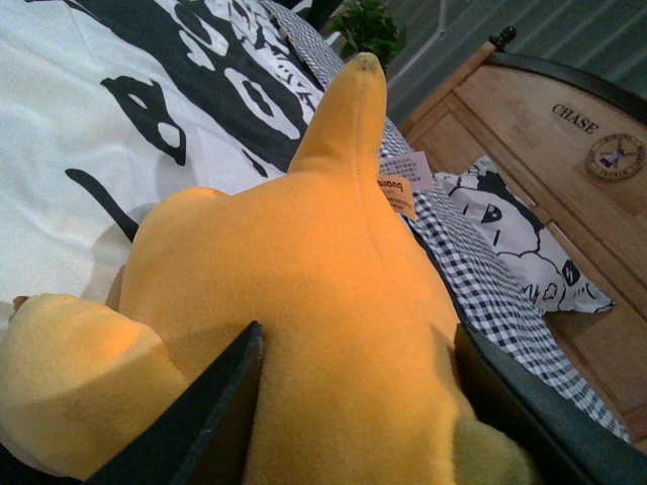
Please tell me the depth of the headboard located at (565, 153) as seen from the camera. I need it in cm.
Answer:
144 cm.
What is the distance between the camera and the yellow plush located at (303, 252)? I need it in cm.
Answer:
11 cm.
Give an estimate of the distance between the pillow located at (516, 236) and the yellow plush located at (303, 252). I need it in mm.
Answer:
1354 mm.
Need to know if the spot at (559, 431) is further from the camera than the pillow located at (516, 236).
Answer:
No.
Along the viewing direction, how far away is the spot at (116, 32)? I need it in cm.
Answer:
32 cm.
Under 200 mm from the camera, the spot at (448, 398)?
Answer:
Yes.
